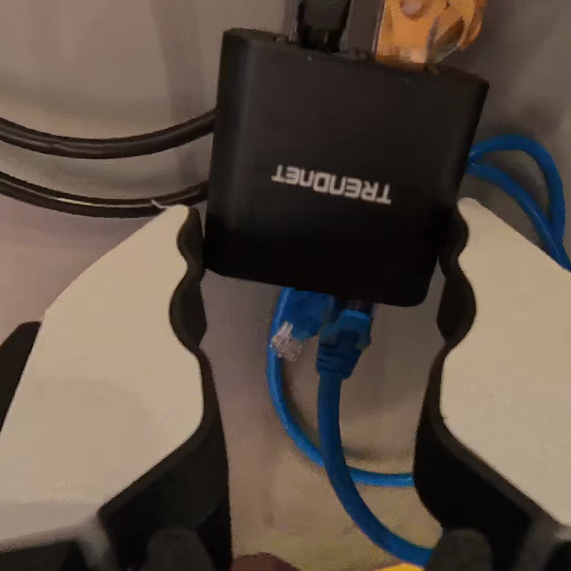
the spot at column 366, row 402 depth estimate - 10.2 inches
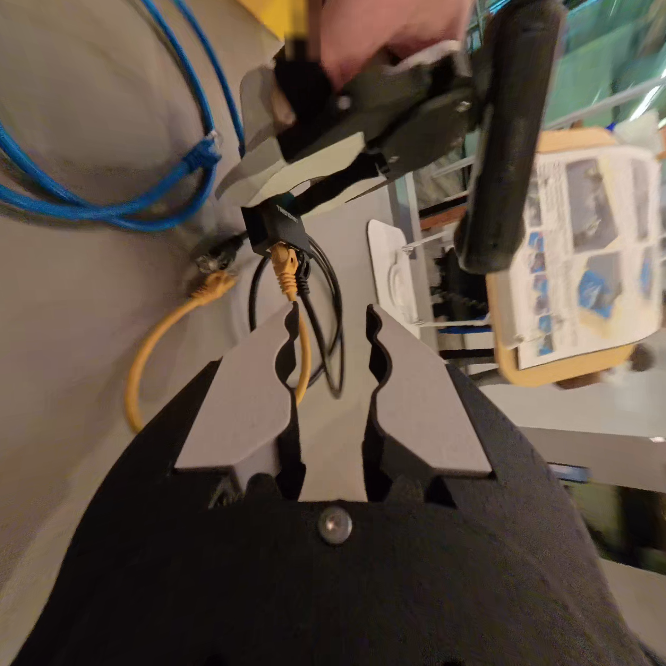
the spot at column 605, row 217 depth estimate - 15.8 inches
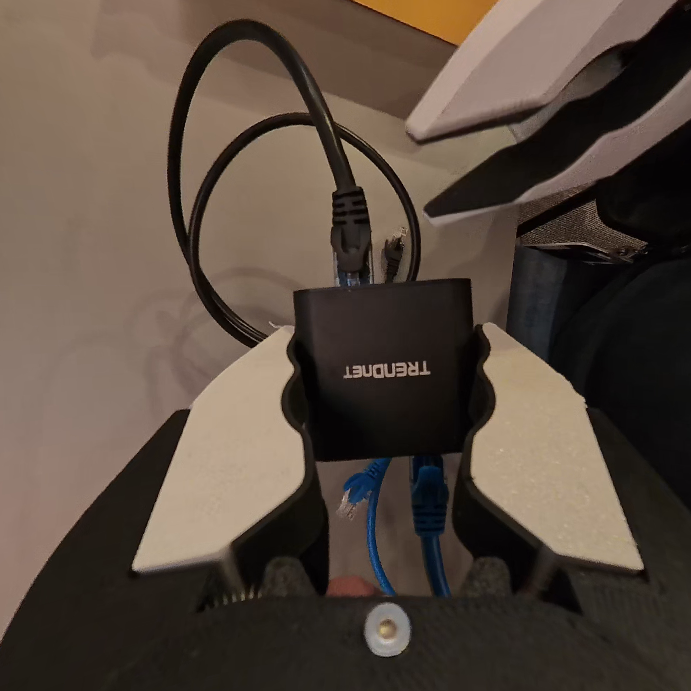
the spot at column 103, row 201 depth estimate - 11.5 inches
